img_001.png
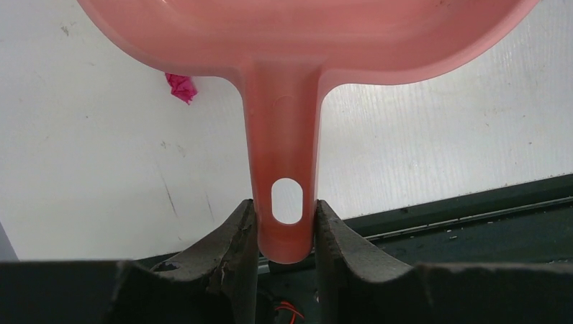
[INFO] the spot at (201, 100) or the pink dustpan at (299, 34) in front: pink dustpan at (299, 34)
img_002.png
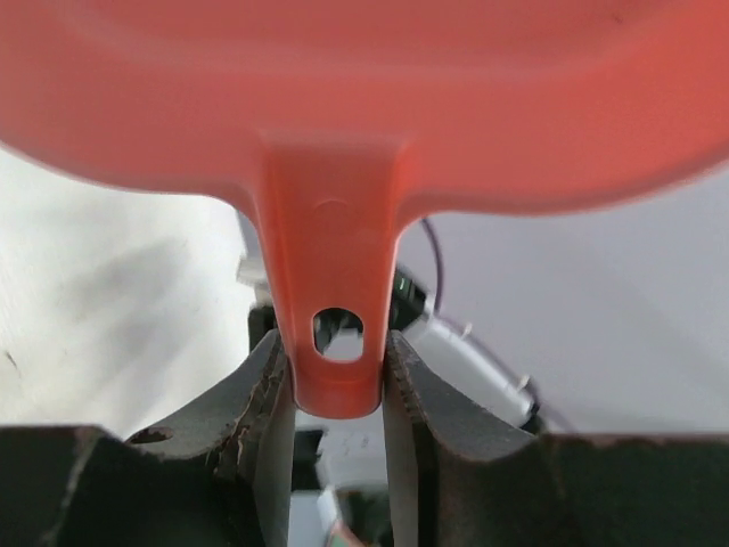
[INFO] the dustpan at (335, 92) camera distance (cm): 8.5
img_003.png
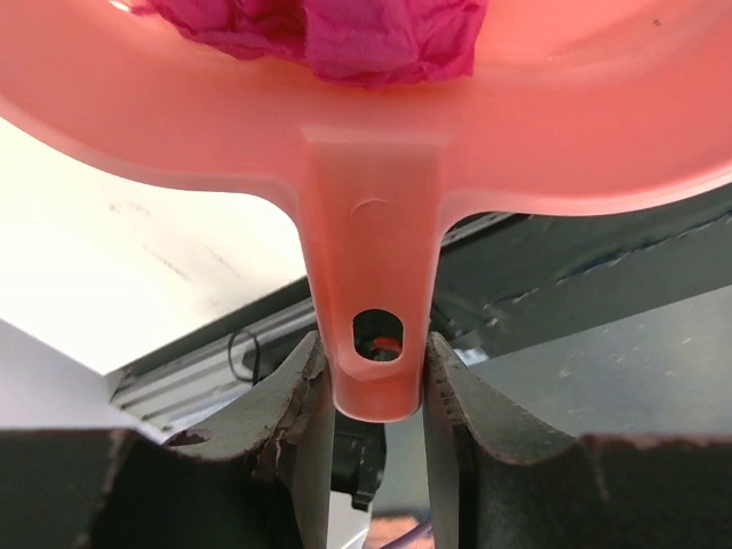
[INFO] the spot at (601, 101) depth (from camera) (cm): 8.0
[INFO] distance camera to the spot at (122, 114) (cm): 8.4
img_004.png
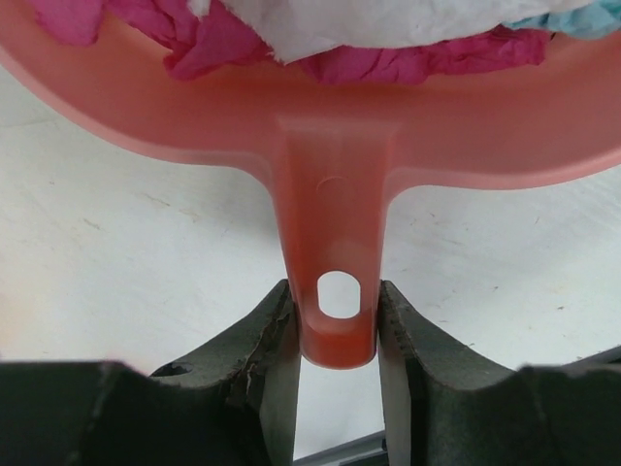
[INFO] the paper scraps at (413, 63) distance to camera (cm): 9.5
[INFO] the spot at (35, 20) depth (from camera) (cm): 9.0
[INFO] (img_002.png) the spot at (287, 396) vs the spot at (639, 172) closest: spot at (639, 172)
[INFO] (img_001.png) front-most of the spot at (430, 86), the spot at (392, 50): spot at (392, 50)
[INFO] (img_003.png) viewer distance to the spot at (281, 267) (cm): 37.8
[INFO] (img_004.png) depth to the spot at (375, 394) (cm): 28.0
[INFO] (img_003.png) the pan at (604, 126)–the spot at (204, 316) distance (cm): 40.2
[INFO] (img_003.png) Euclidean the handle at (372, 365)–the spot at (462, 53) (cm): 6.7
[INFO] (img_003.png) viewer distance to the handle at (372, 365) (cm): 11.3
